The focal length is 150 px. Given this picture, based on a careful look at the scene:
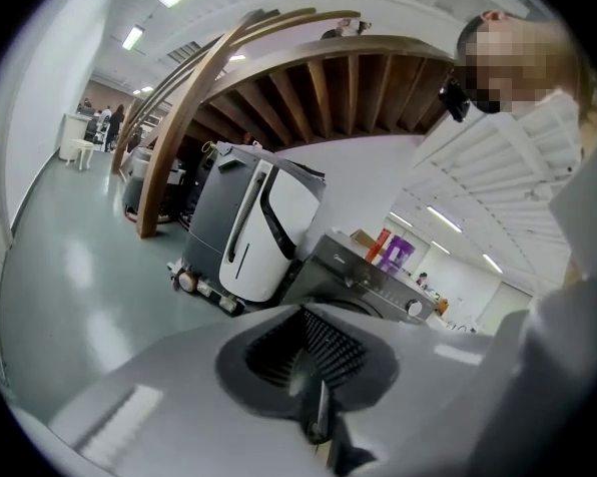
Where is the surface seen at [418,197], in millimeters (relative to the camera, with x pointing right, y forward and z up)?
(3231, 3358, 1064)

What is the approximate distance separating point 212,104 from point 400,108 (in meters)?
1.746

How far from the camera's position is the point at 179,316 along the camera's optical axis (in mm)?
730

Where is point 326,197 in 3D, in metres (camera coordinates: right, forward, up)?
(0.364, 1.922, 0.534)

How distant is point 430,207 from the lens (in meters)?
3.014

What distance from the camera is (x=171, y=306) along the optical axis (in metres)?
0.745

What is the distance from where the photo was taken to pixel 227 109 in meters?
1.019

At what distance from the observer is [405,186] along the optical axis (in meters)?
3.334

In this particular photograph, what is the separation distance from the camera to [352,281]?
0.563 meters

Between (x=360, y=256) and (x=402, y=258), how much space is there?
1.555 ft

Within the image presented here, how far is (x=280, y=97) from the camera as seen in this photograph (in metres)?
0.956

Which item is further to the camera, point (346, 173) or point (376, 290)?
point (346, 173)

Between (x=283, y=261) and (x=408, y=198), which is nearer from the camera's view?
(x=283, y=261)

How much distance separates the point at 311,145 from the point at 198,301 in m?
2.108

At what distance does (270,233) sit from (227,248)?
25.9cm

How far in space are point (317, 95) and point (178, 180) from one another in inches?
62.50

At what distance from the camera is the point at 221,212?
754mm

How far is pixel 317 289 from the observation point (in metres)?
0.616

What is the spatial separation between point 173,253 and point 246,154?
3.643ft

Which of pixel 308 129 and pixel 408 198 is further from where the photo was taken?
pixel 408 198

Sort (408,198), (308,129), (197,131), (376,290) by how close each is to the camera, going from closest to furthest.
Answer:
(376,290)
(197,131)
(308,129)
(408,198)

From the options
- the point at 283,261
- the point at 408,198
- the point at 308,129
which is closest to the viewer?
the point at 283,261

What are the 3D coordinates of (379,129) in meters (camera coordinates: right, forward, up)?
(1.022, 1.500, 1.359)
